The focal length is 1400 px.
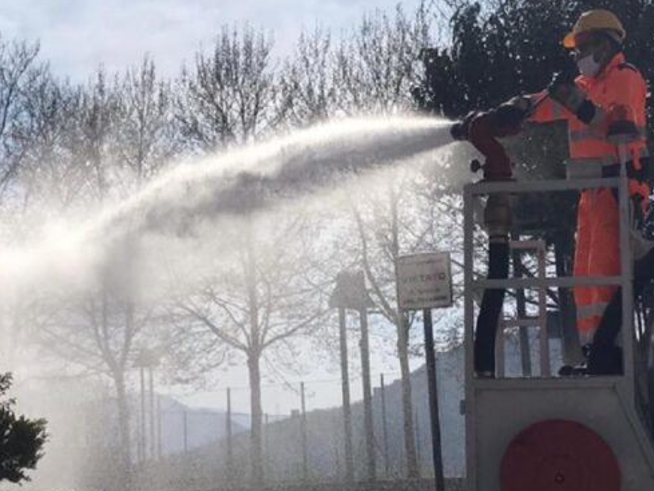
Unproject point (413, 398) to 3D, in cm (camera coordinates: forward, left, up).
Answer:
(3219, -199, -349)

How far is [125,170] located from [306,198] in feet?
32.0

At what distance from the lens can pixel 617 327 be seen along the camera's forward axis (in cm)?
542

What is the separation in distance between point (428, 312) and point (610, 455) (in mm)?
8149

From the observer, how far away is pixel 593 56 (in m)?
6.12

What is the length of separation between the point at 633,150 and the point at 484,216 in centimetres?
78

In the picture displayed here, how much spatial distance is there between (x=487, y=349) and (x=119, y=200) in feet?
74.7

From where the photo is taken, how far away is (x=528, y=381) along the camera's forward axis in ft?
16.5

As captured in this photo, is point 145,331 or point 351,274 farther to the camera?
point 145,331

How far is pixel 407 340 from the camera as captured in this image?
91.9 ft

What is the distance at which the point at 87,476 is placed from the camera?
29409 millimetres

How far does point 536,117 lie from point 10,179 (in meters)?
28.8

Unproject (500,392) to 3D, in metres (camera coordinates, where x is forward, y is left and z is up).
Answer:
(5.06, -0.63, -0.53)

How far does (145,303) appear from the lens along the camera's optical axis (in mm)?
30372

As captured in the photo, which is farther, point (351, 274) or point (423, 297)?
point (351, 274)

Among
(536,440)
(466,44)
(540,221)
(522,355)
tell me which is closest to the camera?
(536,440)

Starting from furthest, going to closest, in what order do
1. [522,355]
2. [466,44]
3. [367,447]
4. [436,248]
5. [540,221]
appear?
[367,447] → [436,248] → [466,44] → [540,221] → [522,355]

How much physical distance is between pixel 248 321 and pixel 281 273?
2180mm

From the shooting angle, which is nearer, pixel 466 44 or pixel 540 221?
pixel 540 221

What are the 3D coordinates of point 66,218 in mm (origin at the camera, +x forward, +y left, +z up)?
(29629, 5521, 566)

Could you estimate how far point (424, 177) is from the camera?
20.4m

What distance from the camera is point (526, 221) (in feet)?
36.9

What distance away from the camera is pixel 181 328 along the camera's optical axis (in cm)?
3074
